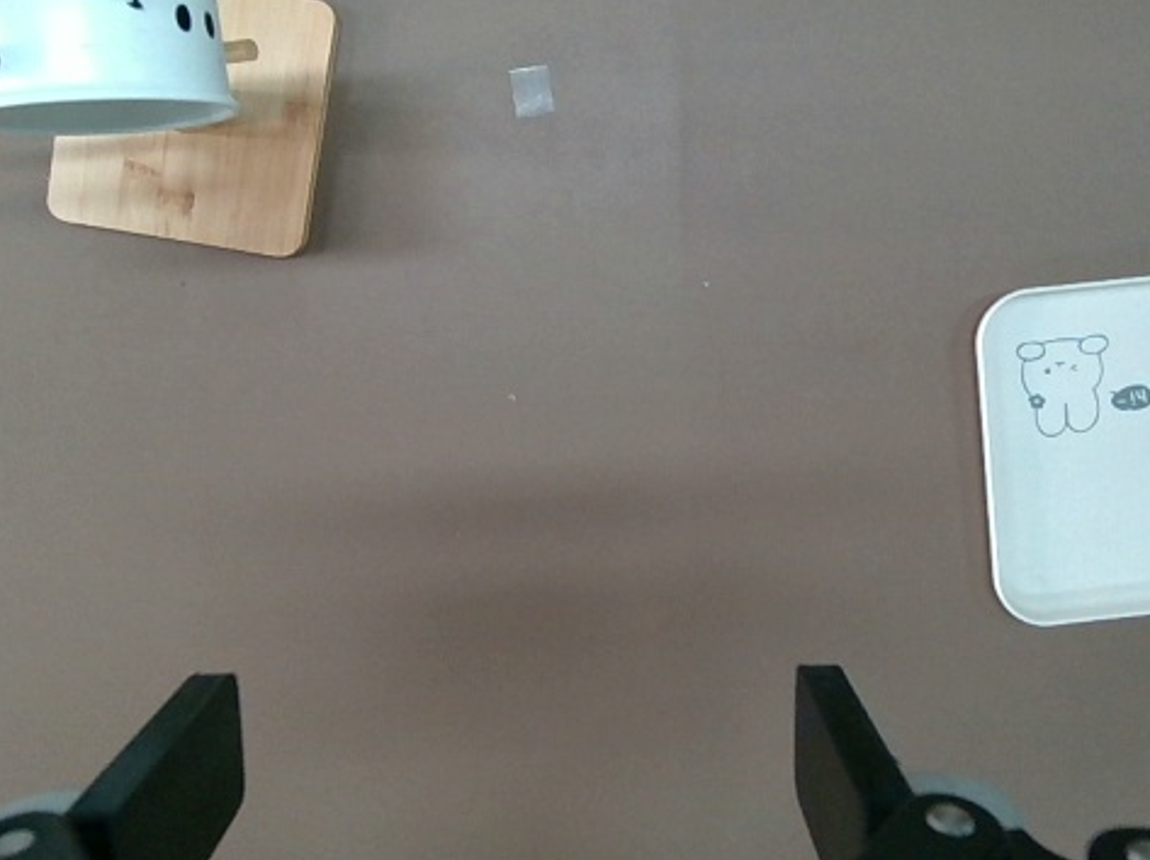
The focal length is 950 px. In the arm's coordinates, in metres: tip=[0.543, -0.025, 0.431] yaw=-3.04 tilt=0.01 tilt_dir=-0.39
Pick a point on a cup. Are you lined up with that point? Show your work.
Cup: pixel (81, 15)
Spot straight below the gripper: (572, 375)
Offset right in the picture ≈ -0.148 m
Offset up in the picture ≈ 0.155 m
Picture right, in the arm's axes = (cos(yaw), sin(yaw)) = (cos(-3.04), sin(-3.04)) = (-0.995, -0.101)
Picture up, in the arm's axes = (-sin(yaw), cos(yaw)) = (0.101, -0.995)
Move = offset right × picture right + offset up × picture up = -0.148 × (-0.995, -0.101) + 0.155 × (0.101, -0.995) = (0.163, -0.139) m
Target = tip + move = (0.543, -0.025) + (0.163, -0.139) = (0.706, -0.164) m
Distance to move = √(0.163² + (-0.139)²) = 0.214 m
Lined up (within 0.02 m)? 0.214 ≥ 0.02, so no
